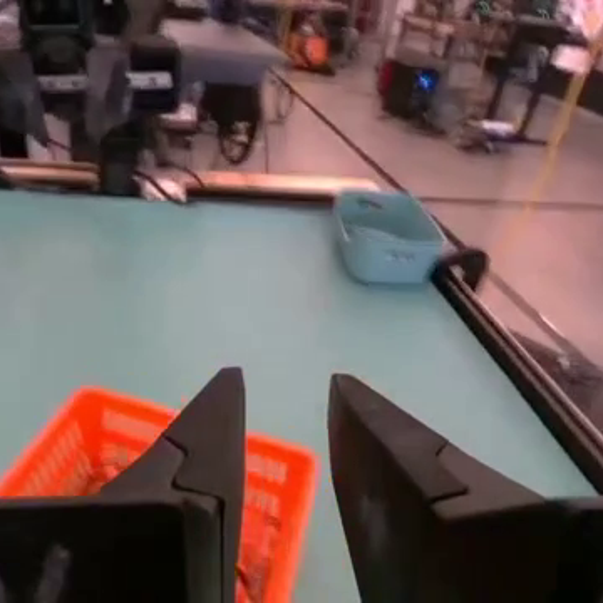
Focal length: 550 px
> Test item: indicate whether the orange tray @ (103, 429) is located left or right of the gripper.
Left
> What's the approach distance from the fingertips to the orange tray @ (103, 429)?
Approx. 0.196 meters
